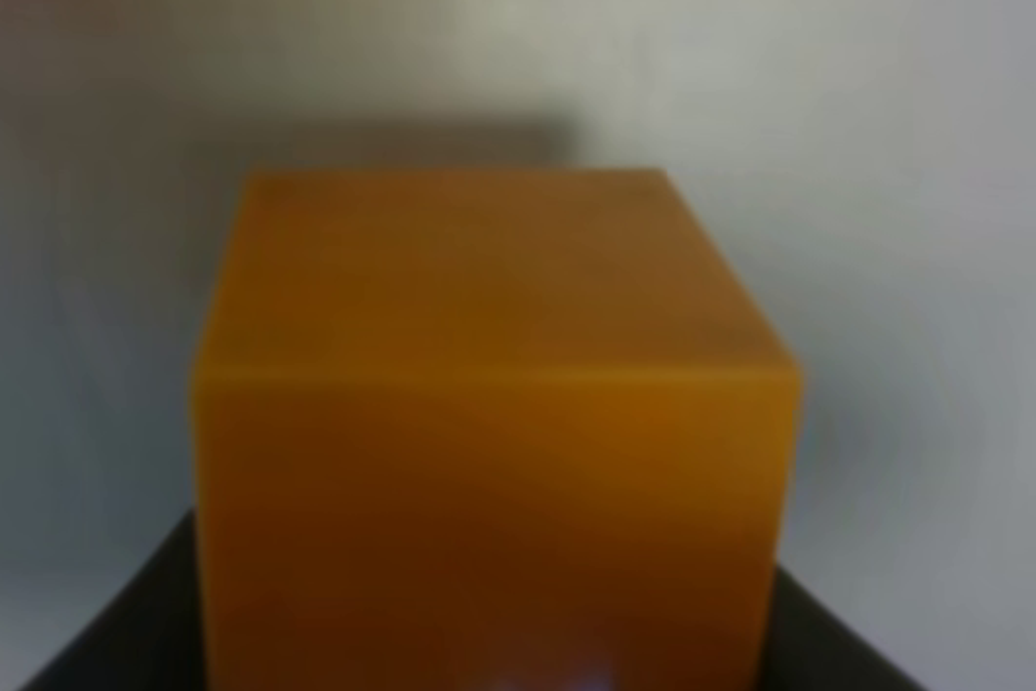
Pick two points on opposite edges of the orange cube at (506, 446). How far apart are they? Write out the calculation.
Physical span ≈ 4.0 cm
Opposite edges: (196, 446), (791, 446)
Span in pixels = 791 - 196 = 595 px
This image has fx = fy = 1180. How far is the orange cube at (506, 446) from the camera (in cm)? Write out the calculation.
Depth = focal length * physical span / span in pixels = 1180 * 4.0 / 595 = 7.9 cm
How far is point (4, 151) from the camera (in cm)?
13.1
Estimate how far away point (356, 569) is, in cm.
8.3
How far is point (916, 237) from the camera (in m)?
0.138
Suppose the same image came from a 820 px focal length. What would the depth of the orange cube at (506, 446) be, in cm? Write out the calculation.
Depth = focal length * physical span / span in pixels = 820 * 4.0 / 595 = 5.5 cm
